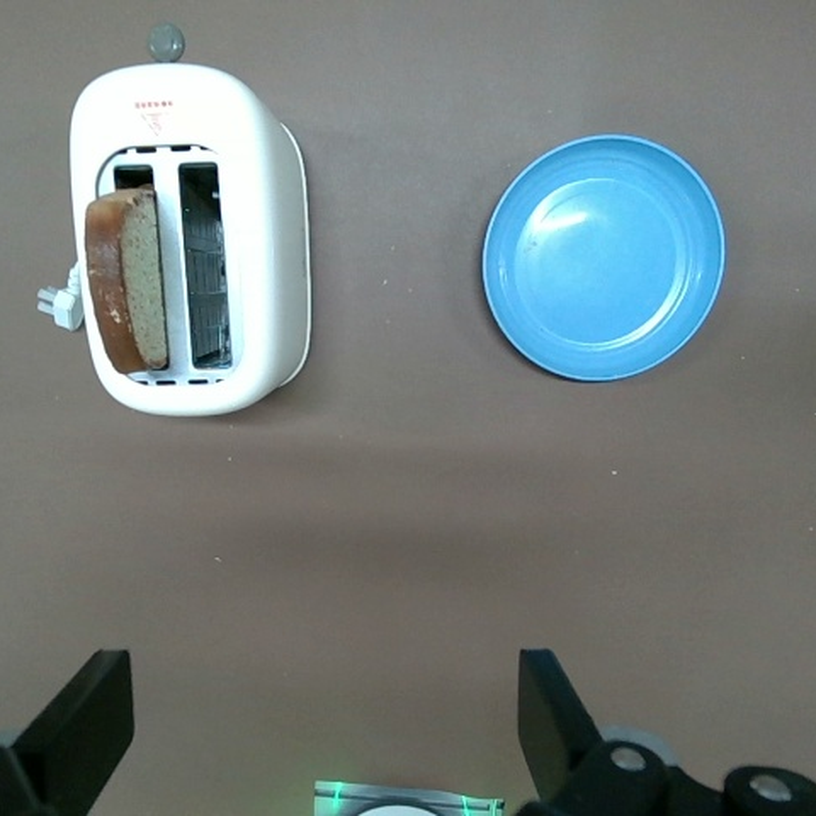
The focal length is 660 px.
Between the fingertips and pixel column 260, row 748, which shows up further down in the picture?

pixel column 260, row 748

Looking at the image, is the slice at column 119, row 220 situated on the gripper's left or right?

left

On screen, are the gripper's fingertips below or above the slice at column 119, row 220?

below

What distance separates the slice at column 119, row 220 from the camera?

about 35.3 centimetres

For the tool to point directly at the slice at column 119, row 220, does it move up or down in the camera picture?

up

